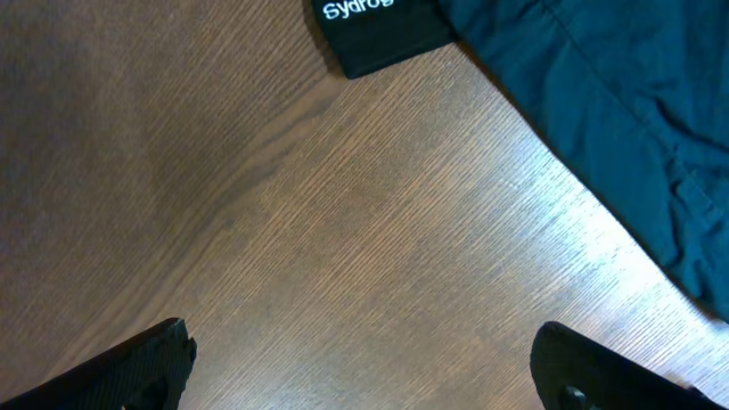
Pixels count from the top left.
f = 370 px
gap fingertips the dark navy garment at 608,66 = 21.8 centimeters
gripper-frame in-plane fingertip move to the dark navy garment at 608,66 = 14.3 centimeters right, 5.5 centimeters up
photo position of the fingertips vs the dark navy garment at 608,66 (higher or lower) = lower
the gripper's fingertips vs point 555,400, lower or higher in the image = higher
